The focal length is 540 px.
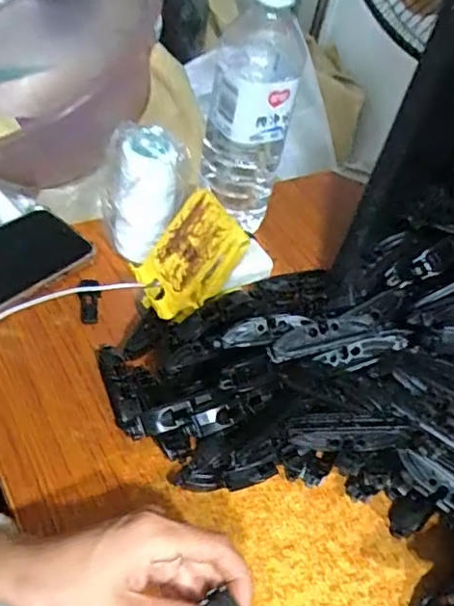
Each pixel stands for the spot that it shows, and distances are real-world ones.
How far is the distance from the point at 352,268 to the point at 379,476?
16.8cm

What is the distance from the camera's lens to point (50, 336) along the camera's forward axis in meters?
0.44

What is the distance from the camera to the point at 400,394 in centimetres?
33.8

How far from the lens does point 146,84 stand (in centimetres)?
75.9

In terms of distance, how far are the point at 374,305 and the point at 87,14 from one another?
31.11 inches

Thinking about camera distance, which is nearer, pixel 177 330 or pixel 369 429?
pixel 369 429

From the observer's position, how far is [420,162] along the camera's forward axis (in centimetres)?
41.1

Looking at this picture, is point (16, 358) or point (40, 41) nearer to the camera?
point (16, 358)

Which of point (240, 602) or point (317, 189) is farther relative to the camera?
point (317, 189)

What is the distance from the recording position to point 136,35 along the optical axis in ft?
2.58

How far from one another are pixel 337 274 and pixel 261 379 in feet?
0.41

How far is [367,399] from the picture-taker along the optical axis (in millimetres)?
343

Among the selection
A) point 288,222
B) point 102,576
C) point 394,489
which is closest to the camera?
point 102,576

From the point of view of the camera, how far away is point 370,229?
0.43 meters

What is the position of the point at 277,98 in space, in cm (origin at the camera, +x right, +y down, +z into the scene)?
(3.9, -15.7, 47.4)

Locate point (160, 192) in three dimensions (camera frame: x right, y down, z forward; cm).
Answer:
(-5.5, -8.6, 46.5)

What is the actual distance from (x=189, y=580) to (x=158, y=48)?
697mm

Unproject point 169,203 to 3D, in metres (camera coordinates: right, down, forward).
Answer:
(-0.049, -0.079, 0.476)

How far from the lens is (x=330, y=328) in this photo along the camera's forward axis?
0.38 m

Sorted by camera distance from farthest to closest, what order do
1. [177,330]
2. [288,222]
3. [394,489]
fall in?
[288,222] > [177,330] > [394,489]

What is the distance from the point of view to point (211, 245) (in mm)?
419

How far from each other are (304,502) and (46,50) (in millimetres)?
890

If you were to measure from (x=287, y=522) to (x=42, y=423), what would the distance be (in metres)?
0.19
